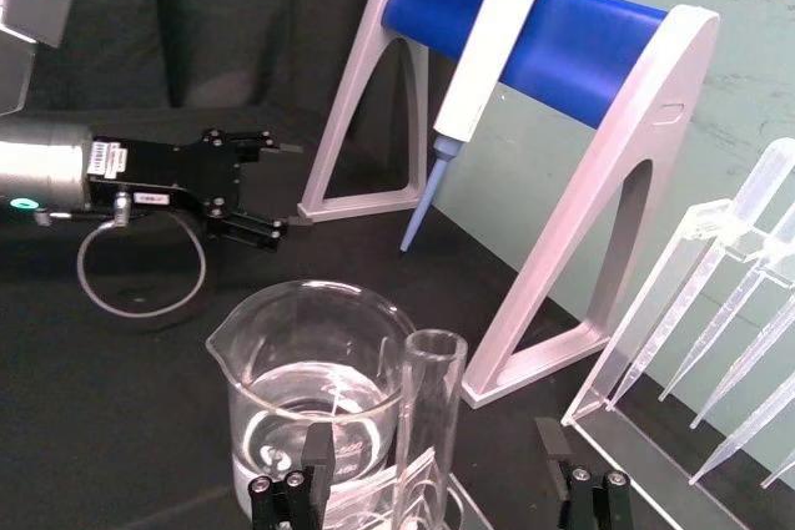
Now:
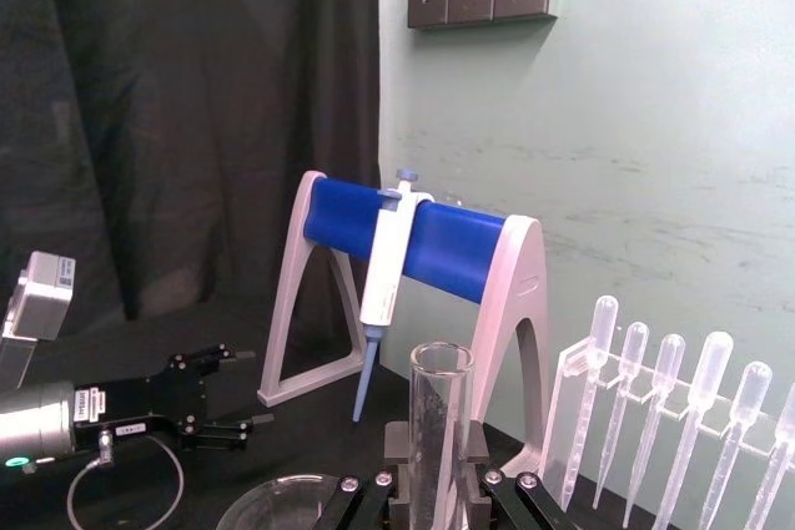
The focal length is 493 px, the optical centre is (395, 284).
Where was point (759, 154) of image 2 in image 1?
out of view
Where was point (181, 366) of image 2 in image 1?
[217, 142]
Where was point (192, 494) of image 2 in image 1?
[215, 290]
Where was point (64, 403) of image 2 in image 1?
[77, 148]
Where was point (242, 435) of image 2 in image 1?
[274, 234]
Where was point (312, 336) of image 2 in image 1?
[365, 162]
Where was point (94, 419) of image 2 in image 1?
[110, 176]
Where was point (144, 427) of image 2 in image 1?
[166, 199]
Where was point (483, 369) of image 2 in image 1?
[576, 217]
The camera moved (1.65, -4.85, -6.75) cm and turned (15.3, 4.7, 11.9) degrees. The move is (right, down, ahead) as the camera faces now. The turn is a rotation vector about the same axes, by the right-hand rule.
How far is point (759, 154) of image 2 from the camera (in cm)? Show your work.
Same point in image 1: out of view, so can't triangulate
Depth by eye ≈ 57.3 cm
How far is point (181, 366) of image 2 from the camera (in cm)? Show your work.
Same point in image 1: (217, 142)
Lens distortion: small
With the camera's turn undone = (217, 142) rotated by (-15.3, -4.7, -11.9) degrees = (164, 318)
Parallax in y = 318 - 366 = -48 px
Pixels from centre = 318 - 284 = 34 px
Depth = (focal length * move down - pixels from centre * move ahead) / parallax = (493 * (-4.85) - 34 * (-6.75)) / (-48) = (-2391.05 - (-229.5)) / (-48) = -2161.55 / (-48) = 45.0 cm
